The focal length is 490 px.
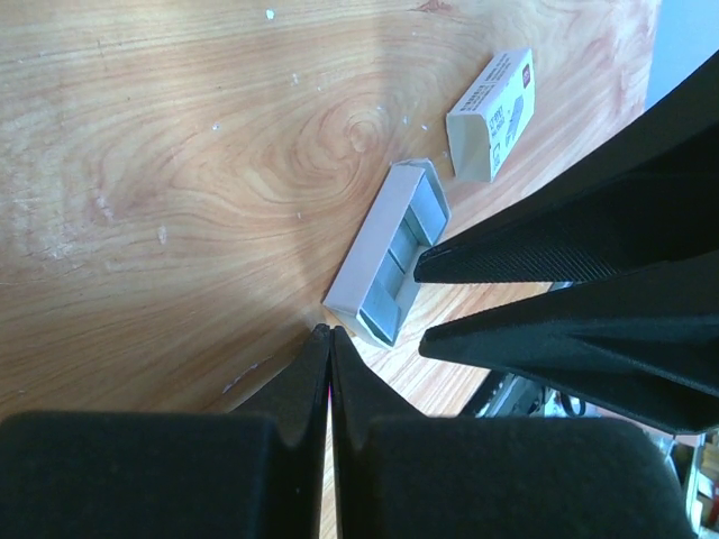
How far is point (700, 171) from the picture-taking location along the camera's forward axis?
0.123 meters

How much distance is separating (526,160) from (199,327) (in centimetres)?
22.7

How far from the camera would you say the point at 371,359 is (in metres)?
0.182

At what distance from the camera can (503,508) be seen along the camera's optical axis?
0.031m

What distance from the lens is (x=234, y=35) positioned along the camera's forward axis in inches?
4.15

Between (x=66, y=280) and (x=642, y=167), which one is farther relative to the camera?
(x=642, y=167)

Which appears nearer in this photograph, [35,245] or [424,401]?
[35,245]

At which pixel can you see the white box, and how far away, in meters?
(492, 99), 0.188 meters

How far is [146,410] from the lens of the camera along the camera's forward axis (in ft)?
0.343

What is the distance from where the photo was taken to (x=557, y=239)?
14.4 centimetres

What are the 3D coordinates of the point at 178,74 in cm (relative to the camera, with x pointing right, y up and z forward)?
(-3.7, 4.0, 9.6)

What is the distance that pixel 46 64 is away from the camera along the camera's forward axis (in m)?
0.076

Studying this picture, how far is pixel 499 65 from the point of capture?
208mm

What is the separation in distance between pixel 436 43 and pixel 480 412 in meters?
0.220

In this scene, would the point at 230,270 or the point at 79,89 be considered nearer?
the point at 79,89

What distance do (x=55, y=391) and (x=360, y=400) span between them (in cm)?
5.7

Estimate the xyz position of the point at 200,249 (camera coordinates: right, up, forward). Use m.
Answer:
(-0.036, 0.004, 0.109)

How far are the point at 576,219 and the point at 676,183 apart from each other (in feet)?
0.079
